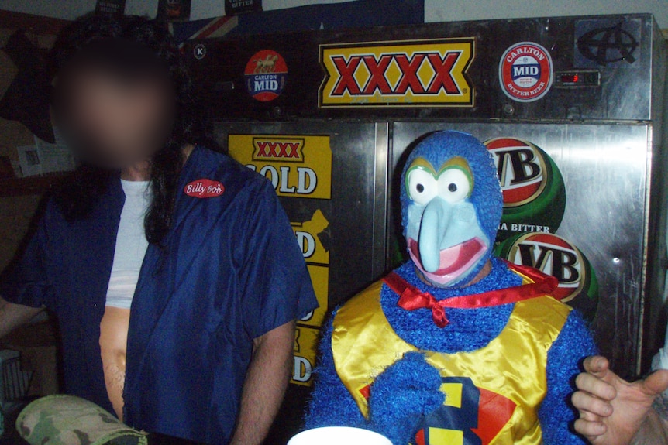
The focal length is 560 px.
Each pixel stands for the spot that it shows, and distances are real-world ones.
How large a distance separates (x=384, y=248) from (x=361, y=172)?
25cm

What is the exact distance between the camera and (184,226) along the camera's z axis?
3.81ft

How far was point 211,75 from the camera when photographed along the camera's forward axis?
1955mm

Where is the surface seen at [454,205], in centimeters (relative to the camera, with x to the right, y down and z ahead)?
(21, -3, 99)

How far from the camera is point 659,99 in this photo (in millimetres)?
1551

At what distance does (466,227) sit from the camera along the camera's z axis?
984 millimetres

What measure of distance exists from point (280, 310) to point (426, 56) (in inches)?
34.7

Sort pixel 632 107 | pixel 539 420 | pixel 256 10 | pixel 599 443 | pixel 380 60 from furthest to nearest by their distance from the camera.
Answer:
1. pixel 256 10
2. pixel 380 60
3. pixel 632 107
4. pixel 539 420
5. pixel 599 443

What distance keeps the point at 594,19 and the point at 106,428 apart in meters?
1.40

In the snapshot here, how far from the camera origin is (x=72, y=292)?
1231 mm

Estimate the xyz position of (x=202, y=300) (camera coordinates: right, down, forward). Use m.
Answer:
(-0.27, 0.16, 1.13)

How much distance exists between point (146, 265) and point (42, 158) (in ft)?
5.76

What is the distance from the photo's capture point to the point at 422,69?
5.26 feet

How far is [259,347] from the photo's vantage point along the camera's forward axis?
1.16 meters

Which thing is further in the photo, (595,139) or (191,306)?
(595,139)

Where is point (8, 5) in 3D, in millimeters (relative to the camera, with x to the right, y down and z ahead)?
(-1575, -1051, 2701)

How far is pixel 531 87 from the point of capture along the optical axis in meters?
1.48

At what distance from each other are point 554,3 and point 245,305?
5.02 feet

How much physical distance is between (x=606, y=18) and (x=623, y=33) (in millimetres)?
56

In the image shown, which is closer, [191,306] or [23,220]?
[191,306]

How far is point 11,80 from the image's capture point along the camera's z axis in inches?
93.6

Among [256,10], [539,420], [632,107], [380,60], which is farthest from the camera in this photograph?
[256,10]

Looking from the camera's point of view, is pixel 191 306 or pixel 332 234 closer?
pixel 191 306
